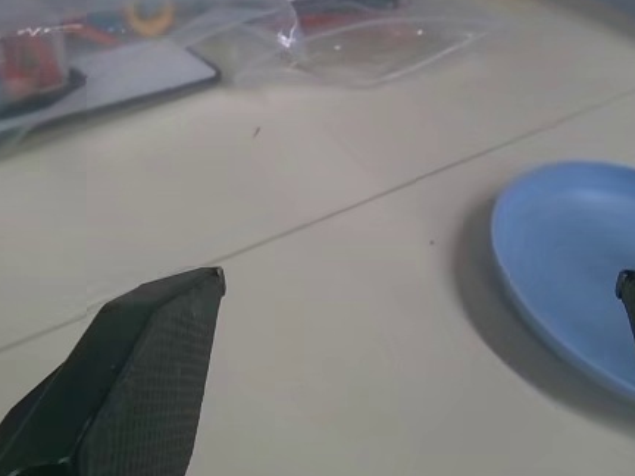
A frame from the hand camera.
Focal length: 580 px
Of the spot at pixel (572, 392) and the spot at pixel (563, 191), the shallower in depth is the spot at pixel (572, 392).
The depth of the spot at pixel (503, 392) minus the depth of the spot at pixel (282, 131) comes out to -14.4 cm.
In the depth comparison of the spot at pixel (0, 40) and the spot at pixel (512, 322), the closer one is the spot at pixel (512, 322).
